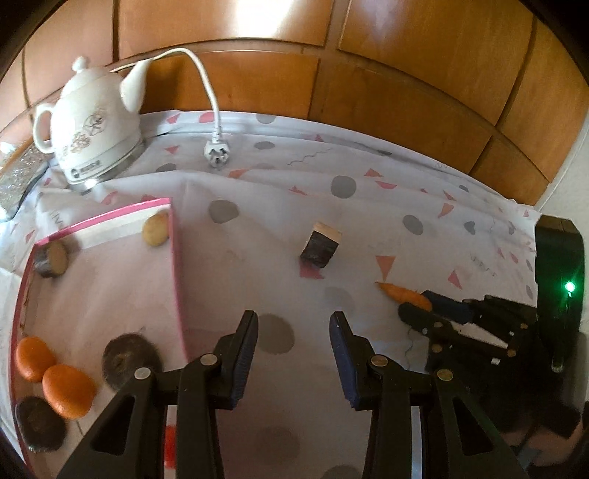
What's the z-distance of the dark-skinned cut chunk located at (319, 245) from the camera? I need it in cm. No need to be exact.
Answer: About 18 cm
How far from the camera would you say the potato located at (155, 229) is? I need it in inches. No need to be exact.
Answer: About 6 in
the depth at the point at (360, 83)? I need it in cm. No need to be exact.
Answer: About 27 cm
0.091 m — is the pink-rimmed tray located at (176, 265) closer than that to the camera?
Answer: Nope
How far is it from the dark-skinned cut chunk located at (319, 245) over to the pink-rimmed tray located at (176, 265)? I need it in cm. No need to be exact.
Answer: About 11 cm
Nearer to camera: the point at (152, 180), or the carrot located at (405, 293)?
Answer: The carrot located at (405, 293)
